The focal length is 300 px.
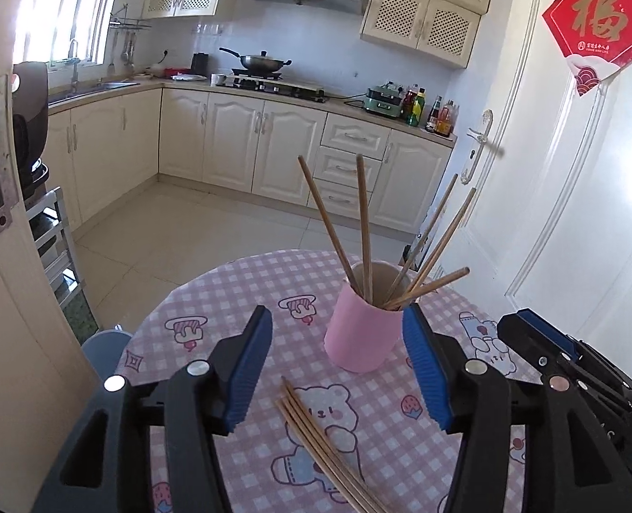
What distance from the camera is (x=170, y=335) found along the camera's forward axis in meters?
0.311

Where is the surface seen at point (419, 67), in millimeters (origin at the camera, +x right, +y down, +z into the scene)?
(751, -1402, 1798)

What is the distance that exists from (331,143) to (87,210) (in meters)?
1.557

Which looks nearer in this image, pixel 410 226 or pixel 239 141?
pixel 239 141

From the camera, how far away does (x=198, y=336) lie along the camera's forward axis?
12.61 inches

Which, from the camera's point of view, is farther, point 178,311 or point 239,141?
point 239,141

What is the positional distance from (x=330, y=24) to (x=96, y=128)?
5.733ft

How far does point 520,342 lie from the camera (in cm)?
13.5

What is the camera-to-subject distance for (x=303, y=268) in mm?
463

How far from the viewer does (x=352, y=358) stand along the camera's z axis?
314mm

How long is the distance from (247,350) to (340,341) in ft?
0.764

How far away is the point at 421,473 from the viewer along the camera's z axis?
0.226 m

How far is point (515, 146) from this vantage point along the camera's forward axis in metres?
0.595

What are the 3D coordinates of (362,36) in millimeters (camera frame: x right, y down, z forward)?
(292, -1508, 1622)

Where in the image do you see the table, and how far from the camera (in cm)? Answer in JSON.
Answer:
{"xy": [239, 285], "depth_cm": 40.6}

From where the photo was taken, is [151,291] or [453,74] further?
[453,74]

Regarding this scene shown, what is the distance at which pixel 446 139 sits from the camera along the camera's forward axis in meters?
1.629

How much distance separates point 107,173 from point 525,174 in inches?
78.39

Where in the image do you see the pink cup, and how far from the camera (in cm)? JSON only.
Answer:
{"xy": [363, 338], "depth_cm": 29.1}
